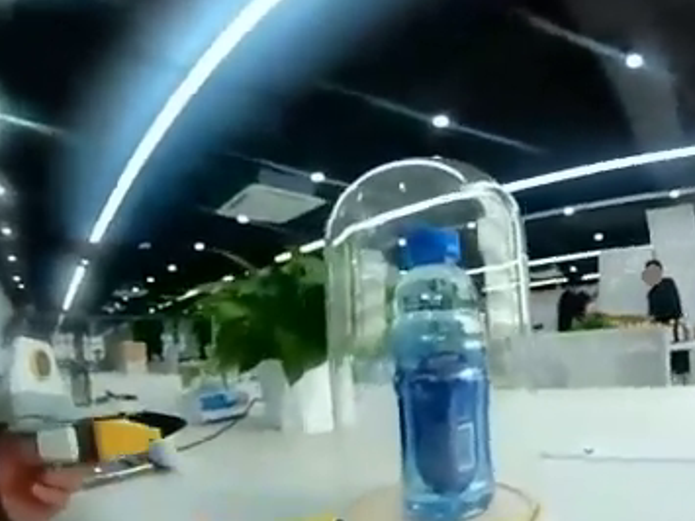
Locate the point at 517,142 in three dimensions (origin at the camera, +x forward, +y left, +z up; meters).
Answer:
(3.449, -1.493, 1.126)

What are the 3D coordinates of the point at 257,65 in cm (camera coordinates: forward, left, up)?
(268.9, 67.7, 139.7)

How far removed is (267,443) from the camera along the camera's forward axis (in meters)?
0.603

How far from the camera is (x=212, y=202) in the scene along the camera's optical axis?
4.432 meters

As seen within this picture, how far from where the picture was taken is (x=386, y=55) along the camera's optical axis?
2.633 meters

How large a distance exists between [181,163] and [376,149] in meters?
1.866

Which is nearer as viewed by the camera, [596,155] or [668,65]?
[668,65]

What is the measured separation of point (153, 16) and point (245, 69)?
83.6 cm

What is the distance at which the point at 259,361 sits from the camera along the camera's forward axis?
65.7 centimetres

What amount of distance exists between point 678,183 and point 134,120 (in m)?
5.498

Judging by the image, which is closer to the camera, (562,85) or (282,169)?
(562,85)

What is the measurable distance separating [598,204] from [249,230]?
4.234 m

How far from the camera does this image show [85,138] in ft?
9.907

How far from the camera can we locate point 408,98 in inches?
120.43

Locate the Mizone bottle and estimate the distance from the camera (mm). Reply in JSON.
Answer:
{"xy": [443, 377], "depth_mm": 254}

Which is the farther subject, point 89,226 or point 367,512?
point 89,226

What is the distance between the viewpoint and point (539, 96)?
2.859 metres

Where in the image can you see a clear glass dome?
(425, 228)

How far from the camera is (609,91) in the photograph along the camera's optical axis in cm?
262.3
